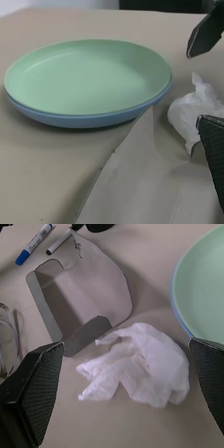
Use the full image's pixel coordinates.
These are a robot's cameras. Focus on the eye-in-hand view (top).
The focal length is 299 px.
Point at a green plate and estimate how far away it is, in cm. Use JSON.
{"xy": [86, 74], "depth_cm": 37.7}
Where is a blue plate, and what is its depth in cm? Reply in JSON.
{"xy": [77, 118], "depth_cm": 26.3}
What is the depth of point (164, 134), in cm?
25.1
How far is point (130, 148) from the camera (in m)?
0.225
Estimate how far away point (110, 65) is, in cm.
38.8
